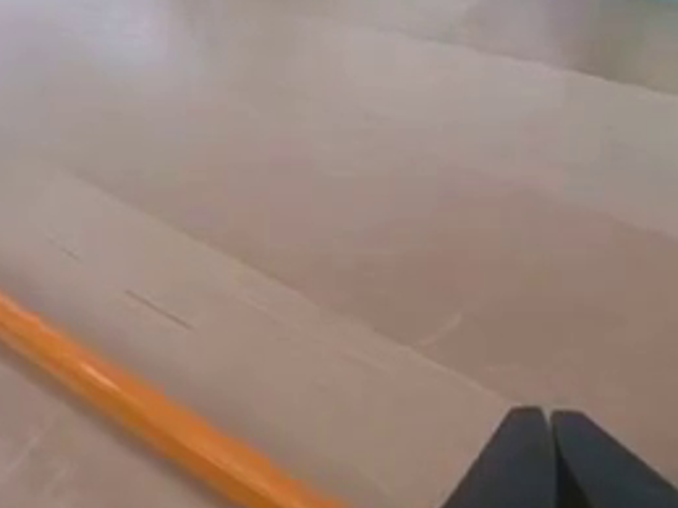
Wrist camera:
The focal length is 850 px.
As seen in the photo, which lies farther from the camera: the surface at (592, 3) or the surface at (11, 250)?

The surface at (592, 3).

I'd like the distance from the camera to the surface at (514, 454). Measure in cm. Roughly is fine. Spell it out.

Eight centimetres.

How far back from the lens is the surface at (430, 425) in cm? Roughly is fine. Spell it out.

Fourteen centimetres.

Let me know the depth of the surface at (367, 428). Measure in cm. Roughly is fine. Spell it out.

Fourteen centimetres.

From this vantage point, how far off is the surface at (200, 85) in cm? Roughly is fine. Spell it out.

Twenty-eight centimetres.

